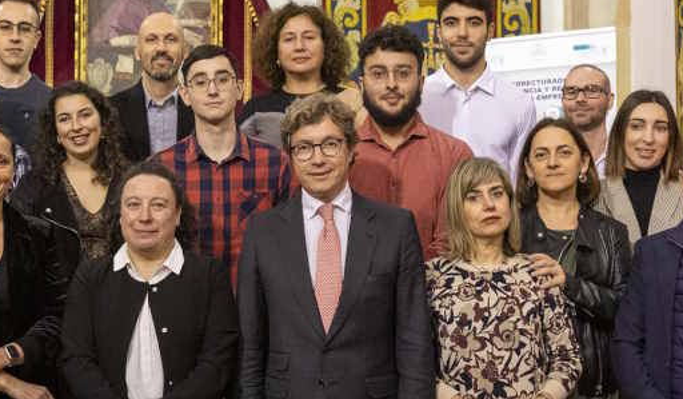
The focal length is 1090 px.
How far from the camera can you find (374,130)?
10.7 ft

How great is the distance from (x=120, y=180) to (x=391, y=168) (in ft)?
2.53

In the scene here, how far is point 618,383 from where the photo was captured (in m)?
2.82

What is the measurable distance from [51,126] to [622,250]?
1543 millimetres

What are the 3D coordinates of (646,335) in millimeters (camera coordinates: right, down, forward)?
(712, 329, 2727)

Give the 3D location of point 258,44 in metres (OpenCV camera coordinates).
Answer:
(-0.27, -0.48, 3.47)

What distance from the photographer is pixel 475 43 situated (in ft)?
12.1

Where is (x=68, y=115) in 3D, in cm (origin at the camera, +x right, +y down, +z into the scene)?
(-74, -23, 292)

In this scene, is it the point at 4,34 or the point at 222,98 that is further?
the point at 4,34

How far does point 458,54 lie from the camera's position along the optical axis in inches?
146

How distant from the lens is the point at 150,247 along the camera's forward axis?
99.3 inches

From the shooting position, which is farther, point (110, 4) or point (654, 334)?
point (110, 4)

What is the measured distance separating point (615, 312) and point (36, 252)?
1449 mm

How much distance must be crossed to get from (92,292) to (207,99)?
2.29 feet

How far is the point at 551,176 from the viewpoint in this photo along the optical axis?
292cm

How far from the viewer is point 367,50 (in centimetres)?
326

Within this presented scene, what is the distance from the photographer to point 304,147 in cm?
261

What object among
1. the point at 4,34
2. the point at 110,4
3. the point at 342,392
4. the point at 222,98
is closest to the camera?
the point at 342,392

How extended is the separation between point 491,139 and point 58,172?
1.47m

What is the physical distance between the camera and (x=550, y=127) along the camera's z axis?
2936 mm

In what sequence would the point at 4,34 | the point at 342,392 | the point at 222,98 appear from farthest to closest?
the point at 4,34 → the point at 222,98 → the point at 342,392

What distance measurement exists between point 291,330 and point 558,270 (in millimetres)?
668
